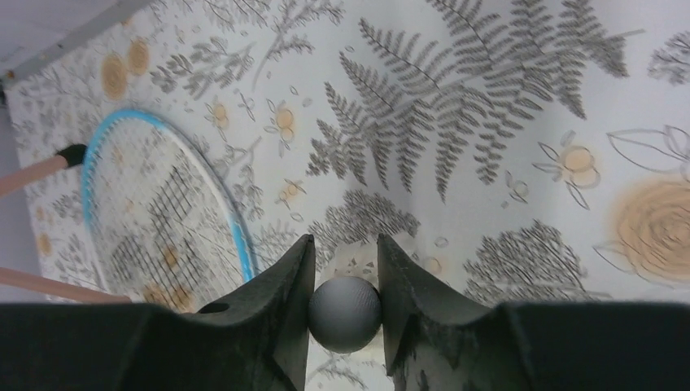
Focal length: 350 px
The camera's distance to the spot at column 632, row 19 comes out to 5.1 in.
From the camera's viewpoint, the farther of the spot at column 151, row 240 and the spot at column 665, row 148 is the spot at column 151, row 240.
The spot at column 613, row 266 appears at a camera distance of 5.6 in.
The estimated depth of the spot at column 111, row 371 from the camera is 1.2 in.
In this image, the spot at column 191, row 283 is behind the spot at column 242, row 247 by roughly 1.6 in.
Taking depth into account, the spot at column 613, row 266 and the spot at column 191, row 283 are 10.9 in apart.
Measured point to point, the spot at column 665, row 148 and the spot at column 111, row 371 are 6.9 in apart.
